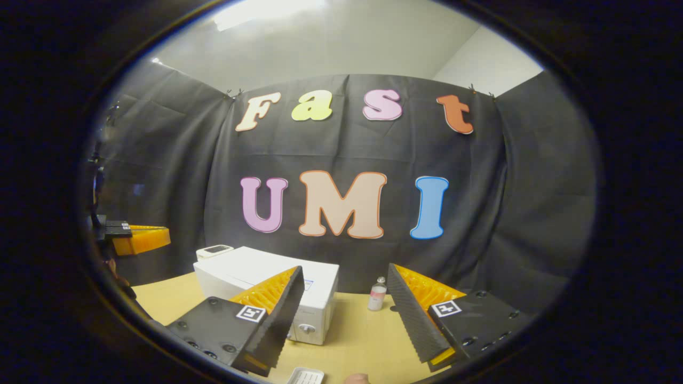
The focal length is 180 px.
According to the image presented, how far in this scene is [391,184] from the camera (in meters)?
0.687

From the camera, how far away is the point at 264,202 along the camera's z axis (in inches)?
29.81

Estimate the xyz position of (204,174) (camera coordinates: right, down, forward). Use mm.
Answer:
(-783, -137, 717)

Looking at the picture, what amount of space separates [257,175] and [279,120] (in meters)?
0.342

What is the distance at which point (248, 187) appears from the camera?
75.3 centimetres

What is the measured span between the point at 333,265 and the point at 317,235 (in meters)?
0.202

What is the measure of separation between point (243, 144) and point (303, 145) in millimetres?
359

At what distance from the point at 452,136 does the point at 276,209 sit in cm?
93.1

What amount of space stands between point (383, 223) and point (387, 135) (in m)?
0.439

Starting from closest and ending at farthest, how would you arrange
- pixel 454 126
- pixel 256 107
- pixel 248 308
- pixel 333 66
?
pixel 248 308, pixel 454 126, pixel 256 107, pixel 333 66

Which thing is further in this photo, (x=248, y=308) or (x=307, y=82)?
(x=307, y=82)

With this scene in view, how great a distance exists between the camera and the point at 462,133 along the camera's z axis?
0.627m

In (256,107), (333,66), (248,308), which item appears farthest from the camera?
(333,66)

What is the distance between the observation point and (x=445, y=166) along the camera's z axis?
0.650 m

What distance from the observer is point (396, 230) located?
0.677 meters

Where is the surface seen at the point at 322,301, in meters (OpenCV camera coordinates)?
(-0.047, 0.273, 0.315)

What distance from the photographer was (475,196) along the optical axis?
0.612 meters

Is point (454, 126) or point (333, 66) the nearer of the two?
point (454, 126)

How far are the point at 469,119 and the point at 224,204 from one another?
55.04 inches

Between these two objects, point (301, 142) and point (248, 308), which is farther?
point (301, 142)

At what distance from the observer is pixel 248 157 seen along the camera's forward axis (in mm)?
764

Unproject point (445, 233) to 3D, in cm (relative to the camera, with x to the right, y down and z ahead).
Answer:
(45.9, 19.2, 64.4)

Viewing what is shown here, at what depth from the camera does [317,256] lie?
720 millimetres
